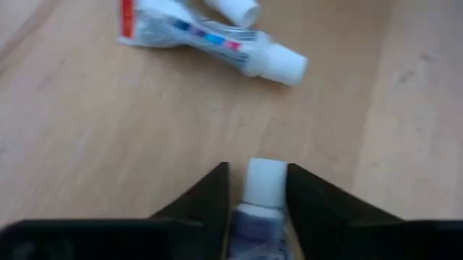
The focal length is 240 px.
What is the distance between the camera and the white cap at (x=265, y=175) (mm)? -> From the look of it, the white cap at (x=265, y=175) is 90 mm from the camera.
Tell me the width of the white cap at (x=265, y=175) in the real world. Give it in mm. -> A gripper closing on the white cap at (x=265, y=175) needs an opening of about 15 mm.
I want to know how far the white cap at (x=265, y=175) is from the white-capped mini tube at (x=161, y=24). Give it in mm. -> The estimated distance from the white-capped mini tube at (x=161, y=24) to the white cap at (x=265, y=175) is 76 mm.
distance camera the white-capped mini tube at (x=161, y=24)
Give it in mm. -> Relative to the camera, the white-capped mini tube at (x=161, y=24) sits at a depth of 98 mm.
